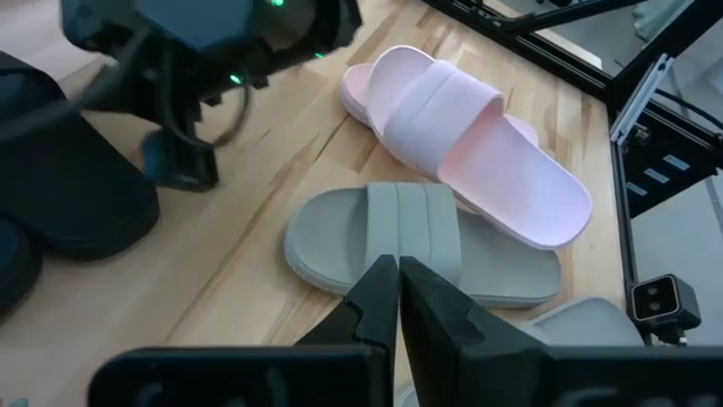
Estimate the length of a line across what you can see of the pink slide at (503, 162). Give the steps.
Real span ≈ 30.2 cm
Edge pixels: (358, 64), (587, 220)
Span in the image = √((587 - 358)² + (220 - 64)²) = 277 px
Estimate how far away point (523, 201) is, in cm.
35.9
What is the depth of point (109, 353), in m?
0.230
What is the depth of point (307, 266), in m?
0.284
